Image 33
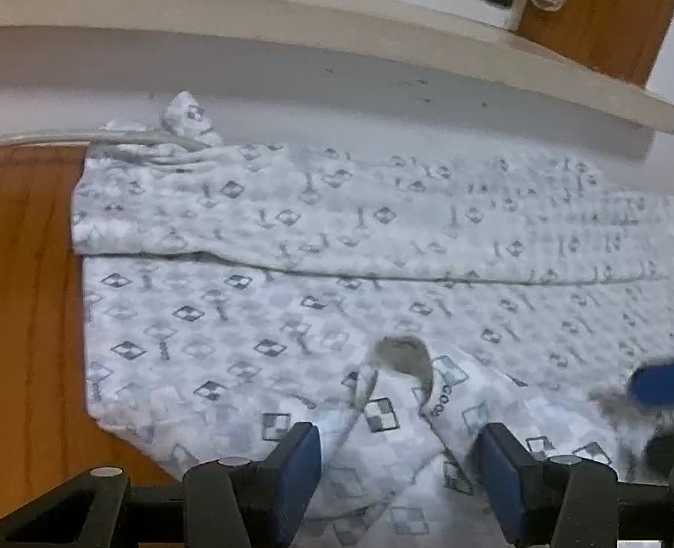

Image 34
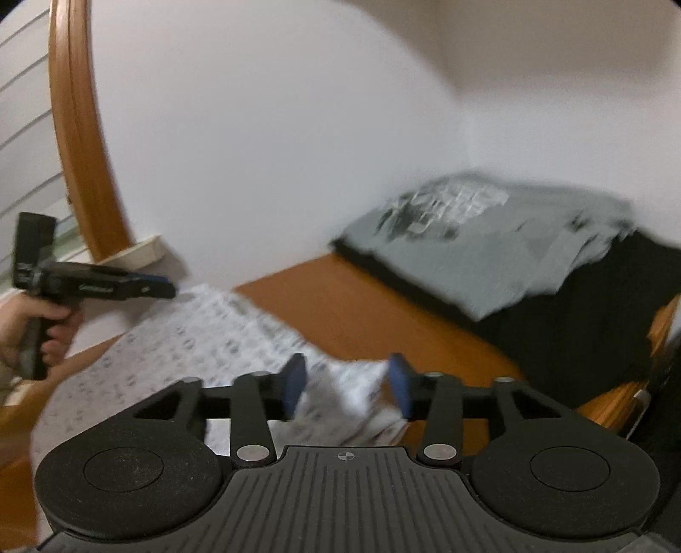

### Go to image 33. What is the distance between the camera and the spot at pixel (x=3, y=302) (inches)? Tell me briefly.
Roughly 8.5 in from the viewpoint.

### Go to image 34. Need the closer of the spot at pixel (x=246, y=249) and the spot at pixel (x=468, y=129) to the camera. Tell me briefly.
The spot at pixel (x=246, y=249), it seems.

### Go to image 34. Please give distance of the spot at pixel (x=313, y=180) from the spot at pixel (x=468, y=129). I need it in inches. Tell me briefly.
It's about 12.0 in.

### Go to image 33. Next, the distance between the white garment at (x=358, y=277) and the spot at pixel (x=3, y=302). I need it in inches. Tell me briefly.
They're about 6.6 in apart.

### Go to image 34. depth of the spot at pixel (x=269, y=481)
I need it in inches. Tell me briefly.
1.9 in, roughly.

